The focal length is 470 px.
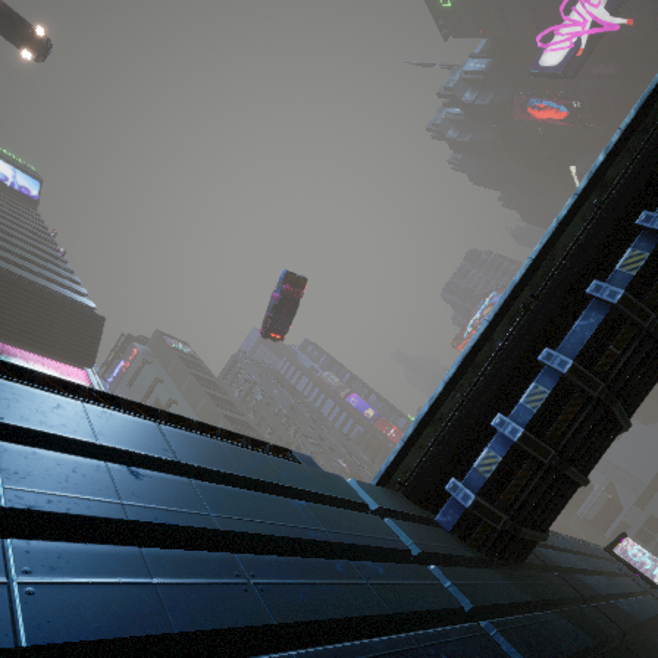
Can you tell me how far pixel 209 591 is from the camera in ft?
9.76

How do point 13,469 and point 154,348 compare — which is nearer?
point 13,469

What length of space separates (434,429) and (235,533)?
5240mm

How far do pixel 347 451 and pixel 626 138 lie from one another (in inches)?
2563

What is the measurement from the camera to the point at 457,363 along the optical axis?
7.78 metres

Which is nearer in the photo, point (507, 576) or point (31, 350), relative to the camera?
point (507, 576)

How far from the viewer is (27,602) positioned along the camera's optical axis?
224 cm

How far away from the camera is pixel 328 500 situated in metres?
5.82

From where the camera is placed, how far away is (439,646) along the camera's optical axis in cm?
388

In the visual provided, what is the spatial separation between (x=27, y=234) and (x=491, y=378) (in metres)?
51.9

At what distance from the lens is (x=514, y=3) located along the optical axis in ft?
239

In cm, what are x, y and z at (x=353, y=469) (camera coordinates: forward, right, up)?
(6521, 364, -2034)

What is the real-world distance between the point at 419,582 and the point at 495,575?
2.70 m

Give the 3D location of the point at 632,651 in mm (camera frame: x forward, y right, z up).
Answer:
(8132, 6071, -6458)

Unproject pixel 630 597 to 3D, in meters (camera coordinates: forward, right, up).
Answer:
(13.41, 9.81, -8.71)

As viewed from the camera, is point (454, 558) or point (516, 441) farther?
point (516, 441)

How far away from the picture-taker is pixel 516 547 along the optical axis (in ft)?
25.8

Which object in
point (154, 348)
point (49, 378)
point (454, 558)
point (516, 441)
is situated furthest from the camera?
point (154, 348)

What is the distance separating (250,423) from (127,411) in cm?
6136

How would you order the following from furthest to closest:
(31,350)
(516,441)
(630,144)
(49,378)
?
(31,350) → (630,144) → (516,441) → (49,378)

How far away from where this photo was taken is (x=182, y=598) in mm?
2790

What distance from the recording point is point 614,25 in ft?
178

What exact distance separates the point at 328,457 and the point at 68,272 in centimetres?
3959
